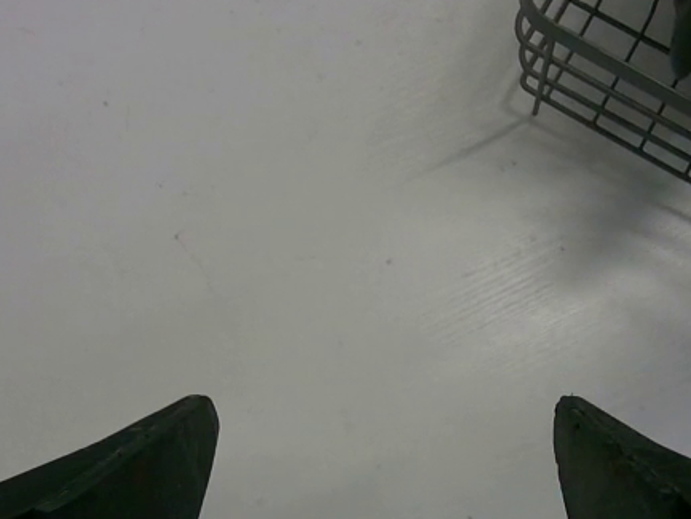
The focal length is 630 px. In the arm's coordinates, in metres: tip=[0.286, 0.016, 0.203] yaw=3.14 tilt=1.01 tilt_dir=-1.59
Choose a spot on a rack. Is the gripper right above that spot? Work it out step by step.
Rack: pixel (656, 118)
Going straight down, the gripper lands at: (391, 416)
Gap right in the image ~ 0.131 m
Gap up in the image ~ 0.142 m
Image right, in the arm's axes = (cos(yaw), sin(yaw)) = (cos(3.14), sin(3.14)) = (-1.000, 0.002)
Image up, in the arm's axes = (-sin(yaw), cos(yaw)) = (-0.002, -1.000)
Move = gap right * image right + gap up * image up = 0.131 * (-1.000, 0.002) + 0.142 * (-0.002, -1.000) = (-0.131, -0.142) m
Target = tip + move = (0.286, 0.016) + (-0.131, -0.142) = (0.155, -0.126) m
Distance to move = sqrt((-0.131)**2 + (-0.142)**2) = 0.193 m
Lined up (within 0.02 m)? 0.193 >= 0.02, so no
